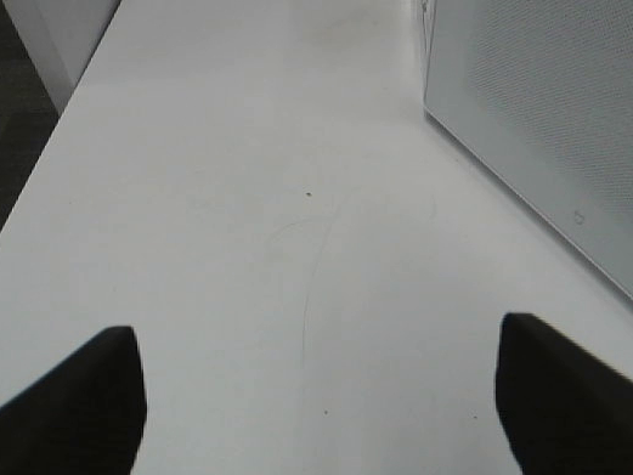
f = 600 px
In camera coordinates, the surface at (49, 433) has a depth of 3.3 inches.
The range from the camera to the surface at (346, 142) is 20.7 inches.
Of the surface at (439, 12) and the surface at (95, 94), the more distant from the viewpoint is the surface at (95, 94).
